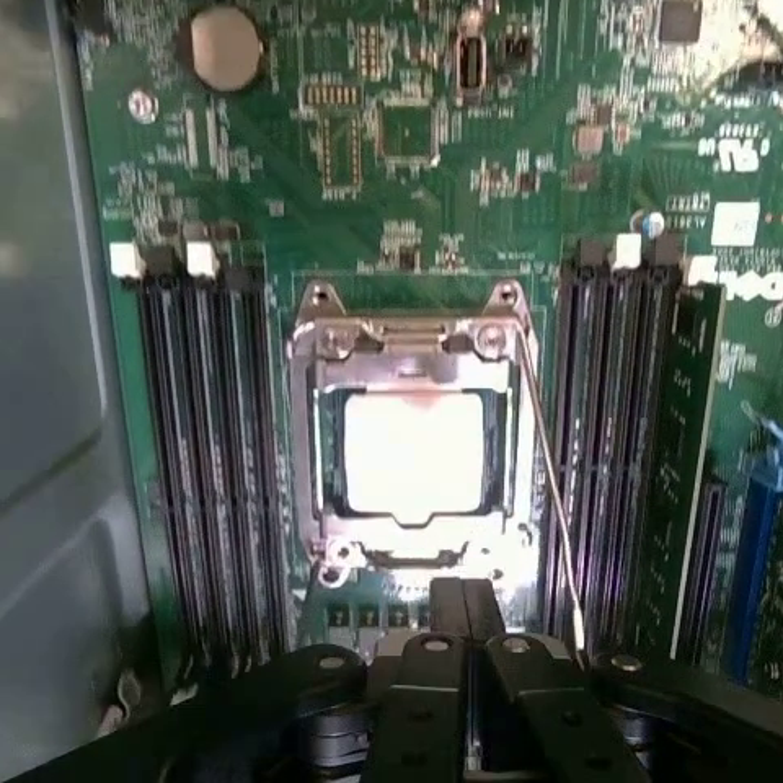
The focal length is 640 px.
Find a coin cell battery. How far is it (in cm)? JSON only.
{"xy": [224, 44], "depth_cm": 16.8}
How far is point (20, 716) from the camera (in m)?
0.15
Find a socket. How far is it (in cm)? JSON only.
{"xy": [320, 351], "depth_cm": 19.1}
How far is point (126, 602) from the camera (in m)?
0.21
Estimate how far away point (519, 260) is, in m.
0.19
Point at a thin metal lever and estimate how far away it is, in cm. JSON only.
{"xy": [555, 491], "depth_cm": 20.4}
